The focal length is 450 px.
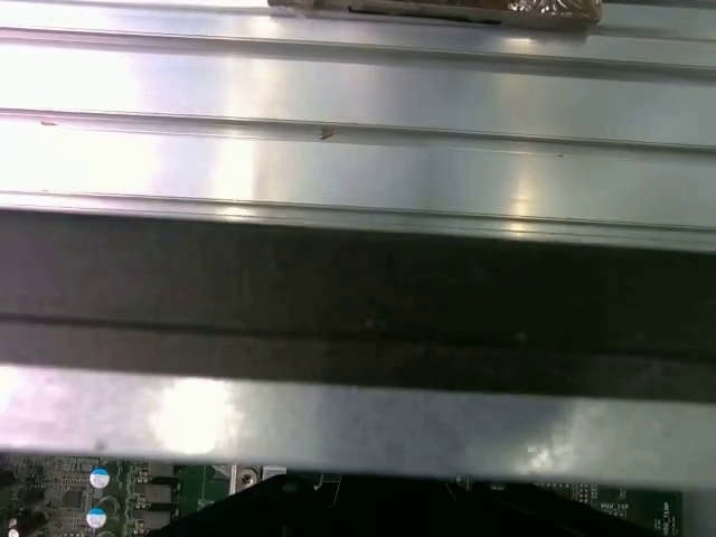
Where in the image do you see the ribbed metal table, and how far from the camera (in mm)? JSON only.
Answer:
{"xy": [359, 147], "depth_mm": 217}

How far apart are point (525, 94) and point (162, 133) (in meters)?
0.176

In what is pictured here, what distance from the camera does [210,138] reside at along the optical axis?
0.706 feet

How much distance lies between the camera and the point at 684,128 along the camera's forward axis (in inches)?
8.39

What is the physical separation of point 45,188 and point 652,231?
29.8cm

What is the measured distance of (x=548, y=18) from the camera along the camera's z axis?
20.4 centimetres

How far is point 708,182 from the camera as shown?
0.215 metres

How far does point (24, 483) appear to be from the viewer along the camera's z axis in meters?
0.177

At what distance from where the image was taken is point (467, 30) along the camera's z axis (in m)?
0.214

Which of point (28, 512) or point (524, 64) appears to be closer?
point (28, 512)

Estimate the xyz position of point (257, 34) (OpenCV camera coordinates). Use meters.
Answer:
(-0.047, -0.116, 0.214)

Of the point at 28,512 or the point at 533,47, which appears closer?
the point at 28,512

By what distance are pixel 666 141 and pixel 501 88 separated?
8.4cm

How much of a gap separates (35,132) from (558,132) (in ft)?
0.832

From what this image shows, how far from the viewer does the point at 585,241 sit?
0.218 m

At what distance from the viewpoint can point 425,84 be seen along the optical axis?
214 mm

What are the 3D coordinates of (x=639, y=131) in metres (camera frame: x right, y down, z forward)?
(0.137, -0.069, 0.213)
